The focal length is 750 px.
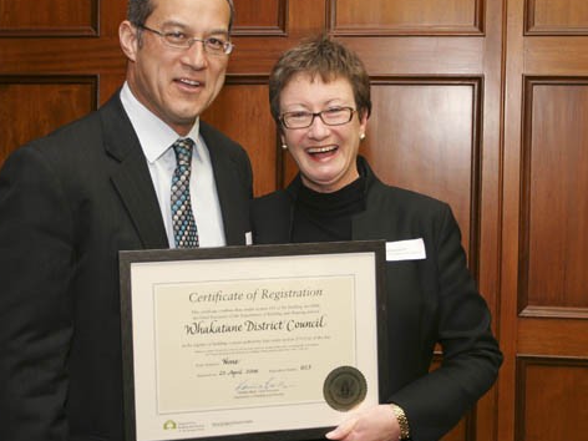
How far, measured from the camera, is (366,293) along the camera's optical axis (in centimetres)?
159

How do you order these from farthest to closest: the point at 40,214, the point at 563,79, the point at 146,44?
the point at 563,79 → the point at 146,44 → the point at 40,214

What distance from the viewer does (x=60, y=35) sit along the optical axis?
2800 mm

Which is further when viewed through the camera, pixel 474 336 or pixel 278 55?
pixel 278 55

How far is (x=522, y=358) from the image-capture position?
280 cm

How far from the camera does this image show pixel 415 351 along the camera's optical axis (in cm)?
176

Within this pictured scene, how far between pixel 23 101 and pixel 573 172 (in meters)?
2.09

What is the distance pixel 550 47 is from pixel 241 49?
1.13 metres

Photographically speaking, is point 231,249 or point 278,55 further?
point 278,55

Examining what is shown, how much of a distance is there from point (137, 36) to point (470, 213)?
1551 mm

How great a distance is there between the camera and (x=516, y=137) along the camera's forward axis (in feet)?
9.03

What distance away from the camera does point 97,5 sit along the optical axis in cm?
279

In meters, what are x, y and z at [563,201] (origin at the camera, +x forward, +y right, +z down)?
(2.78, 0.99, -0.07)

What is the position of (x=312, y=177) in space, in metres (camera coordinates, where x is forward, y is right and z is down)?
(1.79, 0.04, -0.10)

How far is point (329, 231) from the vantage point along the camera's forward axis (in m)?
1.83

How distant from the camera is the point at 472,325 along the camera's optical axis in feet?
5.80

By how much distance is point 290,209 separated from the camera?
6.17 ft

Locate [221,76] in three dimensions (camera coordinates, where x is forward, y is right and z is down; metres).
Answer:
(1.75, -0.17, -0.34)

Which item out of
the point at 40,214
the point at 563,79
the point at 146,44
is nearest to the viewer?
the point at 40,214

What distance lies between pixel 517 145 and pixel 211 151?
52.7 inches

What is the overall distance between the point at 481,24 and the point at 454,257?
130cm

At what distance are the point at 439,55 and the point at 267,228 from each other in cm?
124

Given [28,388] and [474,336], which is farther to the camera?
[474,336]
